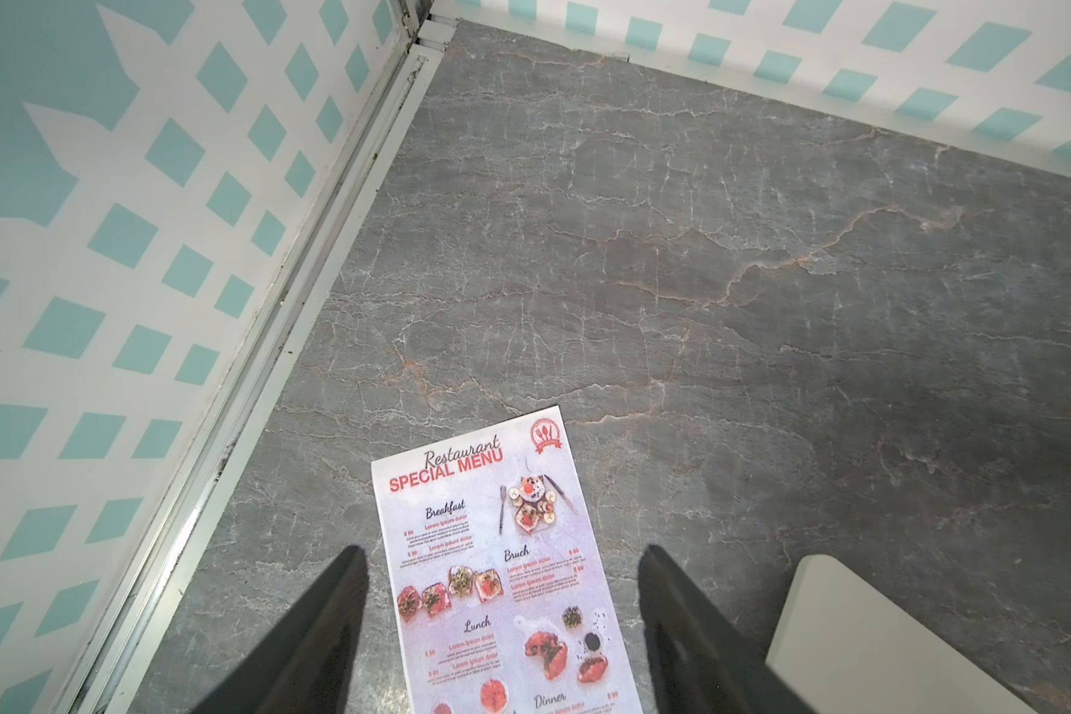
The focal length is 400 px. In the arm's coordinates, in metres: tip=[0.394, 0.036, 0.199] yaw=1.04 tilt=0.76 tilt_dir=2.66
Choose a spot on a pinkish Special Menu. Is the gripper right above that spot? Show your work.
Pinkish Special Menu: pixel (495, 566)
Where the gripper would land: (509, 504)
Offset right in the picture ≈ -0.011 m
Offset up in the picture ≈ -0.037 m
Picture right, in the arm's axes = (cos(yaw), sin(yaw)) = (cos(1.04), sin(1.04)) = (0.506, 0.862)
Picture up, in the arm's axes = (-sin(yaw), cos(yaw)) = (-0.862, 0.506)
Move = offset right · picture right + offset up · picture up = -0.011 · (0.506, 0.862) + (-0.037) · (-0.862, 0.506) = (0.026, -0.028) m
Goal = tip + move = (0.394, 0.036) + (0.026, -0.028) = (0.420, 0.008) m
Distance to move = √(0.026² + (-0.028)²) = 0.038 m
Lined up (within 0.02 m)? 0.038 ≥ 0.02, so no
